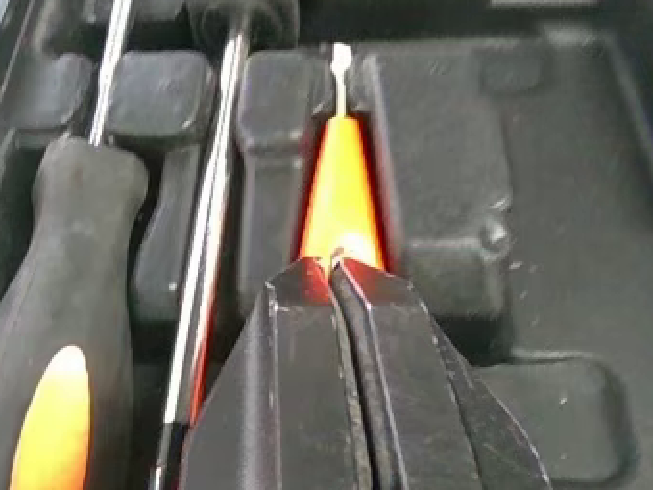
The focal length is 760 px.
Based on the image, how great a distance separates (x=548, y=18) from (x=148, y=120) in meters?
0.085

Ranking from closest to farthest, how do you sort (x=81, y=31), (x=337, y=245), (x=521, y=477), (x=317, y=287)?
(x=521, y=477) < (x=317, y=287) < (x=337, y=245) < (x=81, y=31)

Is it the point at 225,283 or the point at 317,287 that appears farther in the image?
the point at 225,283

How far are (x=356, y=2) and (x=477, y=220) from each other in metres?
0.063

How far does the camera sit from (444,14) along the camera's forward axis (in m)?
0.157

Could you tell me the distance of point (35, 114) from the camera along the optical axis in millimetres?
133

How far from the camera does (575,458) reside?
4.49 inches

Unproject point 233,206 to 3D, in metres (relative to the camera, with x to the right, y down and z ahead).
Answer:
(-0.015, -0.006, 0.125)

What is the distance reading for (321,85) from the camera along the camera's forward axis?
13.3cm

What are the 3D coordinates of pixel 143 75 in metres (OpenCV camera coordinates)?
(-0.033, -0.030, 0.135)

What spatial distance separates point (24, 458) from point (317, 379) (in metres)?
0.047

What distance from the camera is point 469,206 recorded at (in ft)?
0.383

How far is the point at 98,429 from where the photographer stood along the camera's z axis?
0.325ft

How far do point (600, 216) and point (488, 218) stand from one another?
3.2cm

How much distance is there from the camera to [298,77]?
13.2 centimetres

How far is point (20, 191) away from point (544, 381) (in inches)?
3.61

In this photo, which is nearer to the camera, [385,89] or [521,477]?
[521,477]

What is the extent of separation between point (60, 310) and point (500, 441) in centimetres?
6.6

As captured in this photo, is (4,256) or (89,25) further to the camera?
(89,25)

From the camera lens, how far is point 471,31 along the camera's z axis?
0.525ft

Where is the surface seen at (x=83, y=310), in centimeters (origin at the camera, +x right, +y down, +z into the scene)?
(-3.5, 0.9, 10.7)

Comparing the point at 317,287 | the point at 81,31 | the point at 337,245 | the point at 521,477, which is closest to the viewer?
the point at 521,477

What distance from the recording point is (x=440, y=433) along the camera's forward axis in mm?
64
